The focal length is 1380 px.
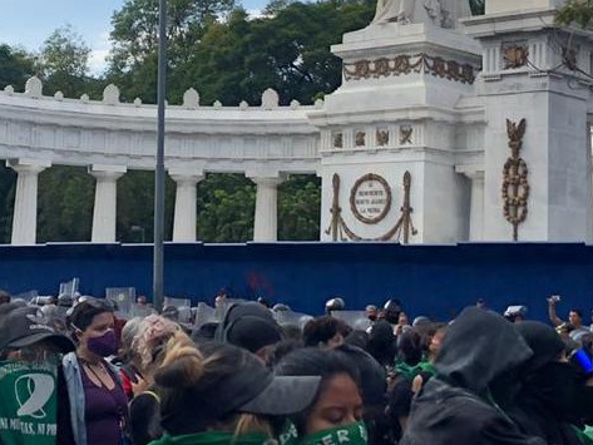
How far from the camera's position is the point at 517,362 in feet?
16.6

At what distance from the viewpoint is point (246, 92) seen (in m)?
63.0

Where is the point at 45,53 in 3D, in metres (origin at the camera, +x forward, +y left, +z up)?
(74.22, 13.62, 9.21)

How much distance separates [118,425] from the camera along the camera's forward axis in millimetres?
6262

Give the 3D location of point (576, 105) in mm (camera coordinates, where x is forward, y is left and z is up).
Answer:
(27590, -5380, 2276)

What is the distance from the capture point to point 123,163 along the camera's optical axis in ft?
147

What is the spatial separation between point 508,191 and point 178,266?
6768 millimetres

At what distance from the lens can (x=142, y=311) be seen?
74.3 ft

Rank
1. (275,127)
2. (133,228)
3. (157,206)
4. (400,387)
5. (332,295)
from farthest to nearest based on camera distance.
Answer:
(133,228) → (275,127) → (332,295) → (157,206) → (400,387)

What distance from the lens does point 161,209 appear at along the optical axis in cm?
2093

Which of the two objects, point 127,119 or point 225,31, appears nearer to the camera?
point 127,119

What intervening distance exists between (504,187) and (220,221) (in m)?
25.3

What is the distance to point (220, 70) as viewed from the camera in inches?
2543

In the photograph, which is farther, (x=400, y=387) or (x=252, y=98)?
(x=252, y=98)

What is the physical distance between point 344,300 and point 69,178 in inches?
1342

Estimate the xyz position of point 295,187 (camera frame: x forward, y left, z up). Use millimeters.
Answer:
(51272, 63, 1296)

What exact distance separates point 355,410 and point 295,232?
45.7 m

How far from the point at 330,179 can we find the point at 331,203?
1.82 feet

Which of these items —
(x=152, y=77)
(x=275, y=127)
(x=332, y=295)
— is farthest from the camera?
(x=152, y=77)

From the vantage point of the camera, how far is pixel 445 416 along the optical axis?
4931 millimetres

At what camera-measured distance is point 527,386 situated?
5.67 metres

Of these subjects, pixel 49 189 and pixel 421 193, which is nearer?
pixel 421 193

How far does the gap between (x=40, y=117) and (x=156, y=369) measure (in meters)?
39.6
